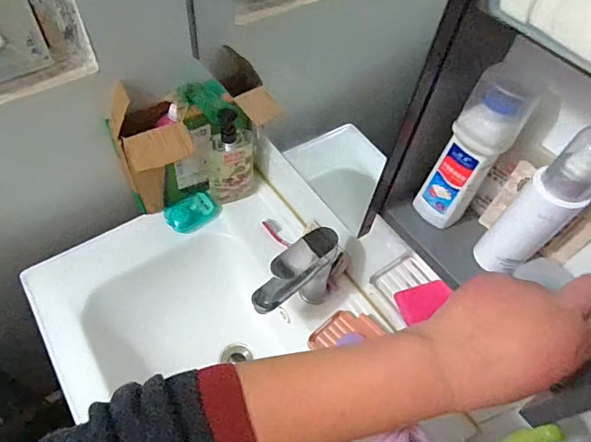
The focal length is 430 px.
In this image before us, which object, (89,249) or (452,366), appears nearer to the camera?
(452,366)

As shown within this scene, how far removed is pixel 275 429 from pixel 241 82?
0.604 metres

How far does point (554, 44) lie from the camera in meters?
0.216

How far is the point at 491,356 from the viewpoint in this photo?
0.281m

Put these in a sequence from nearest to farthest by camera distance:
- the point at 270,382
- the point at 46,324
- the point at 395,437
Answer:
1. the point at 270,382
2. the point at 395,437
3. the point at 46,324

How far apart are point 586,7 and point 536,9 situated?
0.070 ft

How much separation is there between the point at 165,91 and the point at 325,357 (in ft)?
1.887

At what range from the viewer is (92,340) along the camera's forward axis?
68.9 cm

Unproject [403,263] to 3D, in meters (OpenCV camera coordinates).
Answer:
(0.132, 0.053, 0.547)

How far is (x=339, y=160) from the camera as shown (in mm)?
806

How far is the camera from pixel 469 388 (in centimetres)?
27.7

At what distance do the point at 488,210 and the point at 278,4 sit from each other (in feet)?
1.710

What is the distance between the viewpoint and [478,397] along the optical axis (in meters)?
0.278

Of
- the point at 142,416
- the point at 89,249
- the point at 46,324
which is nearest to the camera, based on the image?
the point at 142,416

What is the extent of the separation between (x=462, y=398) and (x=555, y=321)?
7.7 centimetres

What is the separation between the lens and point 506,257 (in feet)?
1.216

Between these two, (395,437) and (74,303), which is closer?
(395,437)

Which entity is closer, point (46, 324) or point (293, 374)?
point (293, 374)

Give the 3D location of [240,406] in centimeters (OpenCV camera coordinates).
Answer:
(-3.5, 11.4, 26.4)

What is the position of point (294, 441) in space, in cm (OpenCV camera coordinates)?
(-0.1, 13.4, 26.2)

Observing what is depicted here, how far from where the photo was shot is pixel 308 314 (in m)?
0.730

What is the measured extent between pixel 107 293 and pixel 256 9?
0.538 metres

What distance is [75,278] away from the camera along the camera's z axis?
2.319 ft
